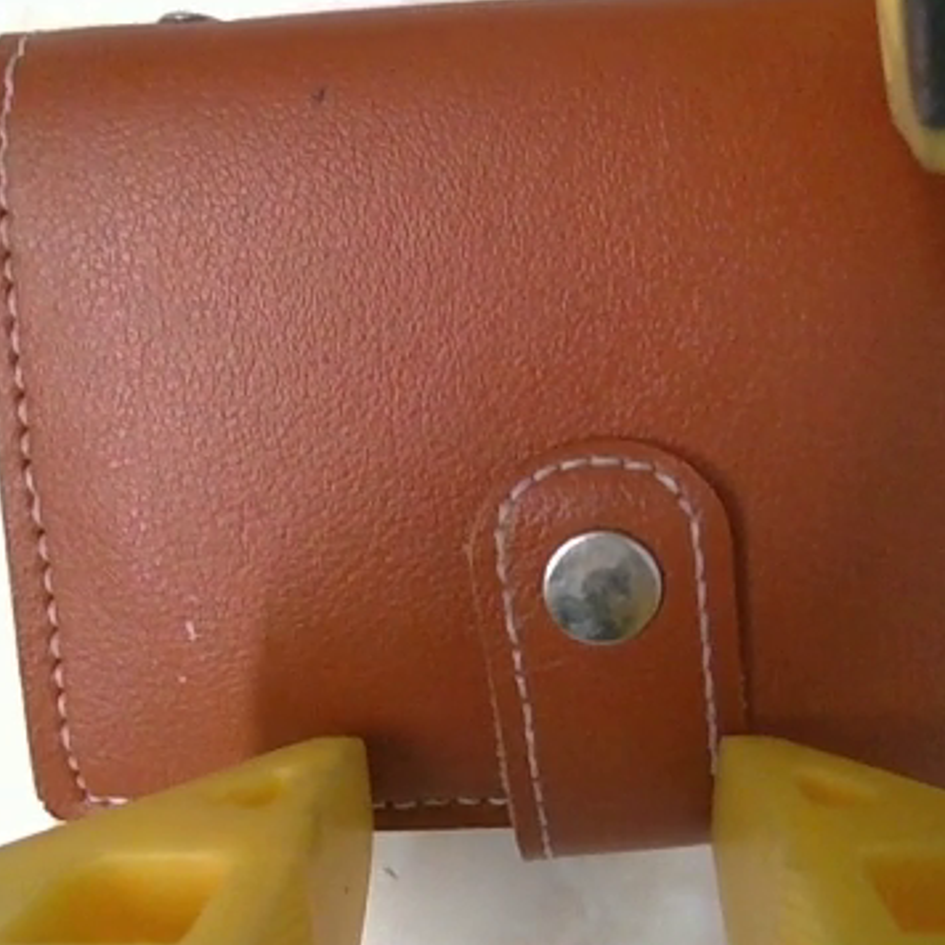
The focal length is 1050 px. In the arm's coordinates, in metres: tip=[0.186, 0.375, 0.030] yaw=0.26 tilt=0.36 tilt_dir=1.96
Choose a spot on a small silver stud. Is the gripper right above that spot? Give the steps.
Small silver stud: pixel (603, 585)
Where the gripper would land: (544, 787)
Offset right in the picture ≈ 0.005 m
Offset up in the picture ≈ 0.019 m
Picture right, in the arm's axes = (cos(yaw), sin(yaw)) = (cos(0.26), sin(0.26)) = (0.966, 0.257)
Picture up, in the arm's axes = (-sin(yaw), cos(yaw)) = (-0.257, 0.966)
Move = offset right × picture right + offset up × picture up = 0.005 × (0.966, 0.257) + 0.019 × (-0.257, 0.966) = (0.000, 0.020) m
Goal = tip + move = (0.186, 0.375) + (0.000, 0.020) = (0.186, 0.395) m
Length of the move = √(0.000² + 0.020²) = 0.02000 m
Lined up (within 0.02 m)? 0.02000 ≥ 0.02, so no
